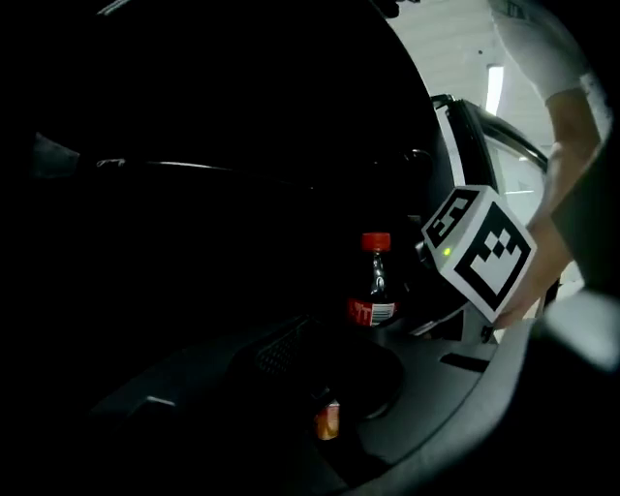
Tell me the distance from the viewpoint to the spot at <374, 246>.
131 mm
